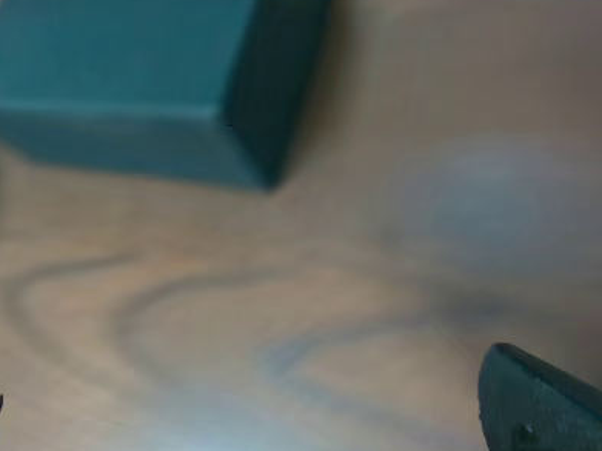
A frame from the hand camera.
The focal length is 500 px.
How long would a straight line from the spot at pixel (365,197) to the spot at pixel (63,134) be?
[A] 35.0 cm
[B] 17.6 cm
[B] 17.6 cm
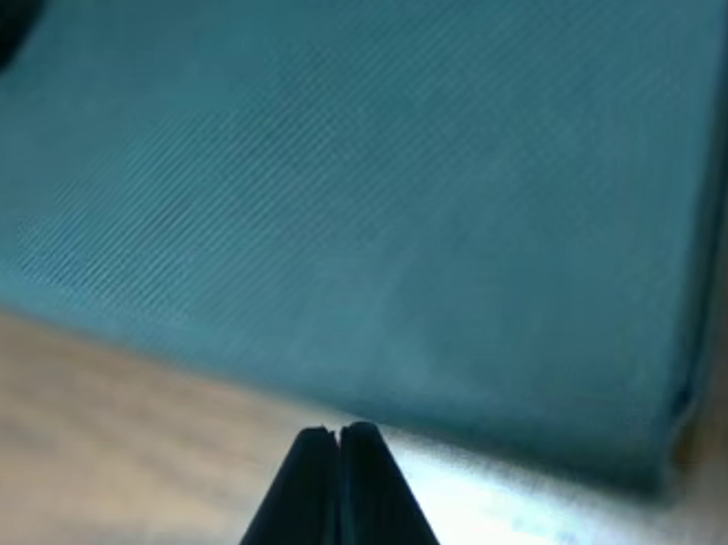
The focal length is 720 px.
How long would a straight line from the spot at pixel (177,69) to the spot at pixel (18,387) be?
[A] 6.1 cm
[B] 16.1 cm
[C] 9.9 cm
[B] 16.1 cm
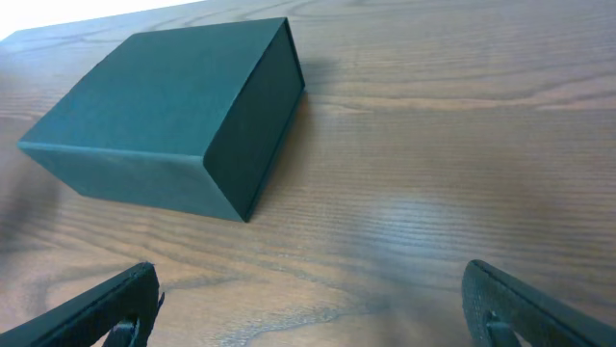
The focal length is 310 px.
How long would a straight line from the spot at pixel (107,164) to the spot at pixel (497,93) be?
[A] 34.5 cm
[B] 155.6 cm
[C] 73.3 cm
[A] 34.5 cm
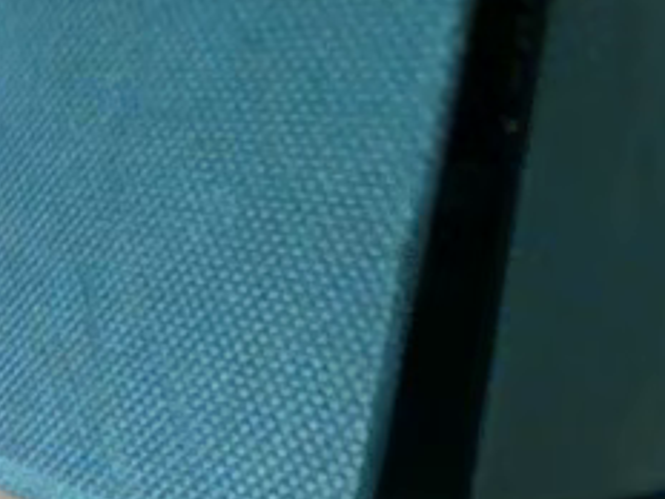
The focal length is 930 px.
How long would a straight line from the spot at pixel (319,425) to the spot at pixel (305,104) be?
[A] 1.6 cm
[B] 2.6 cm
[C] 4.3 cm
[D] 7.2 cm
[B] 2.6 cm
